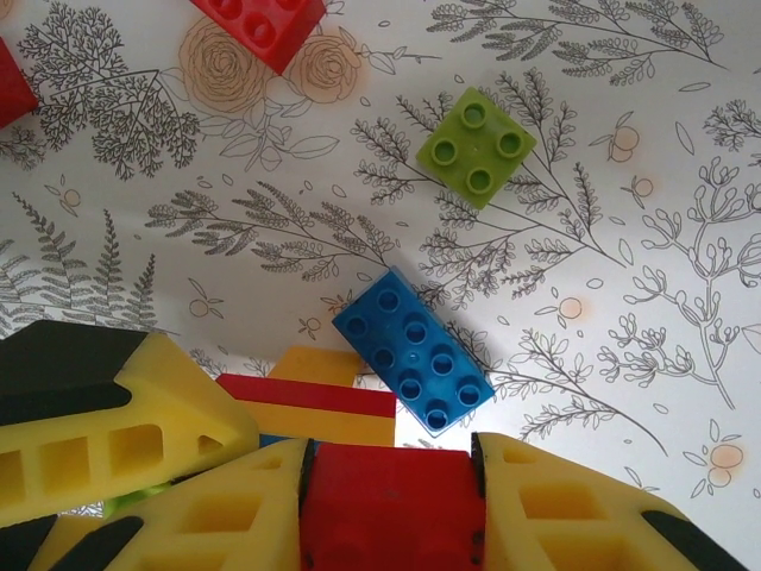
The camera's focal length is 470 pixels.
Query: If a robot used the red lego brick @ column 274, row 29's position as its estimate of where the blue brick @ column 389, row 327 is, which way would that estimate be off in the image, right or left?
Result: left
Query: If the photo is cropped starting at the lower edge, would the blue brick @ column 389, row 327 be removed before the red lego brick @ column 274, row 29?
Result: yes
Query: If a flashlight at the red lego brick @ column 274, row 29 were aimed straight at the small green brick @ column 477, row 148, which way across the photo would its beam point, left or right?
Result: right
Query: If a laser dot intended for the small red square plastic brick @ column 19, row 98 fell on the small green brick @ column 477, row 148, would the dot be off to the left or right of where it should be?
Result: right
